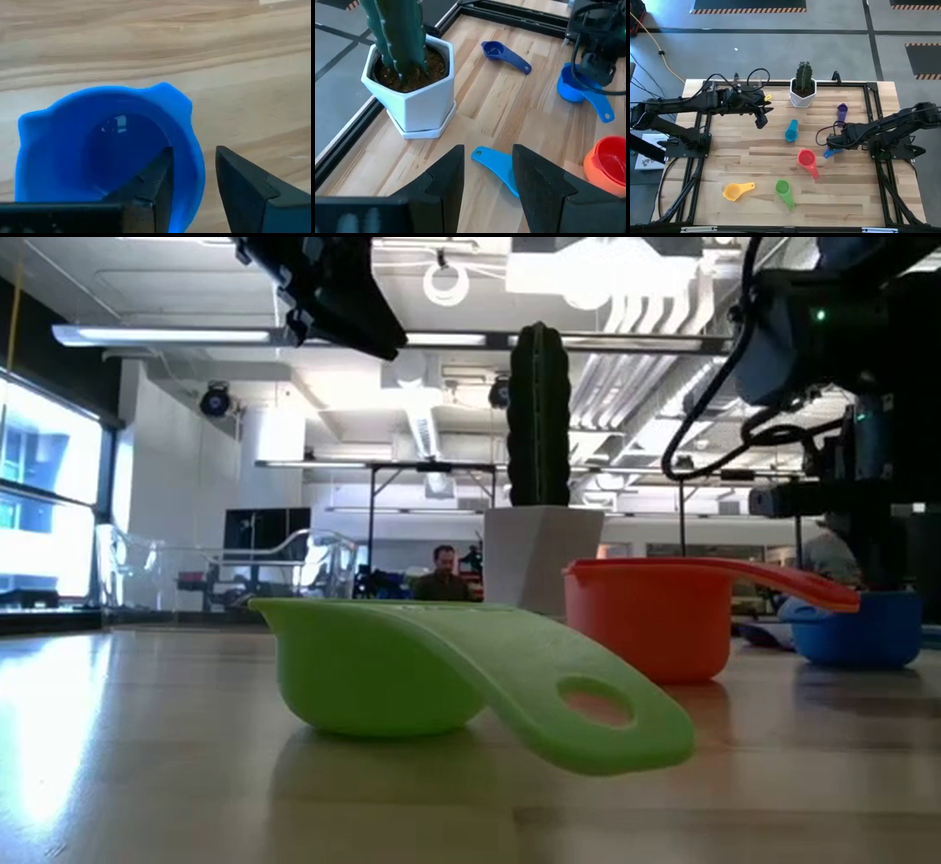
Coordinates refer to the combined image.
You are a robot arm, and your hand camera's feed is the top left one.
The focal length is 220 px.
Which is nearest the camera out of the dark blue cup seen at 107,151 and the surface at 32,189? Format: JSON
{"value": "surface at 32,189"}
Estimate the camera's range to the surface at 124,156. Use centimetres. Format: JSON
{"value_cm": 12.8}
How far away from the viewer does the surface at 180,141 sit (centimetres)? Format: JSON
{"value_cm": 10.2}
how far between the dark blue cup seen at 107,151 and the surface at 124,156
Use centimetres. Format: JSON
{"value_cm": 1.0}
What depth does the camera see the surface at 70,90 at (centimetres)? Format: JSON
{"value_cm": 13.5}
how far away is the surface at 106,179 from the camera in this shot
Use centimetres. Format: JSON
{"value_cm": 12.9}
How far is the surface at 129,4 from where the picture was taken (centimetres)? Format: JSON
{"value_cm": 12.9}
